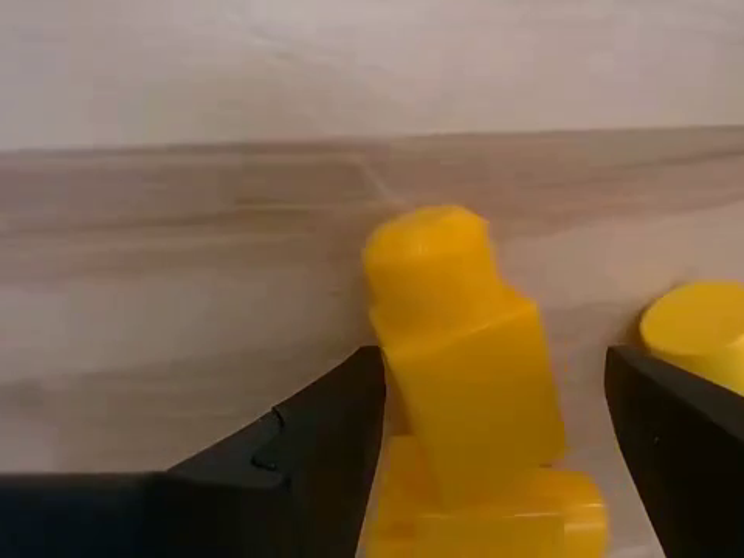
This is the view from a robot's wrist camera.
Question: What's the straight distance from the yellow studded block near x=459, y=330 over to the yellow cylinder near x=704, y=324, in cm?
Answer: ~7.3 centimeters

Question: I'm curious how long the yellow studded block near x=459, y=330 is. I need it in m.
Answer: ~0.061 meters

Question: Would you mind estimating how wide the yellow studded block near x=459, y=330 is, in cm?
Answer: ~3.1 centimeters

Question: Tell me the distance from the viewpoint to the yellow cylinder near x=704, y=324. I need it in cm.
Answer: ~13.0 centimeters

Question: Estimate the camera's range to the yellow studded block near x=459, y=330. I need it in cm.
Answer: ~9.7 centimeters

